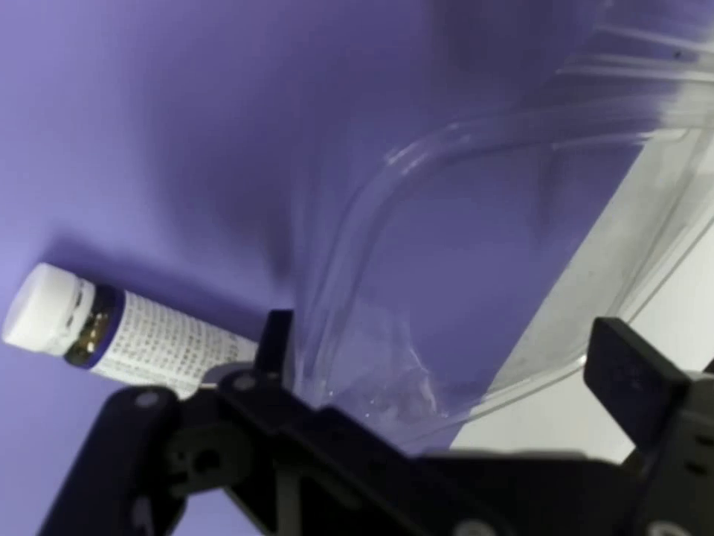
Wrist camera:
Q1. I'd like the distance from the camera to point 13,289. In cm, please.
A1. It's roughly 14.6 centimetres from the lens.

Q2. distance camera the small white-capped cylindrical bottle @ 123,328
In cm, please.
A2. About 14.2 centimetres from the camera.

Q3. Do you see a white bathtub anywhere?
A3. No

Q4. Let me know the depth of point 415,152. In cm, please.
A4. Around 17.4 centimetres.

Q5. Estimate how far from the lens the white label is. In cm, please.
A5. It's roughly 15.2 centimetres from the lens.

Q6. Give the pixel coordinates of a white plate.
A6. I don't see the white plate anywhere in the frame.

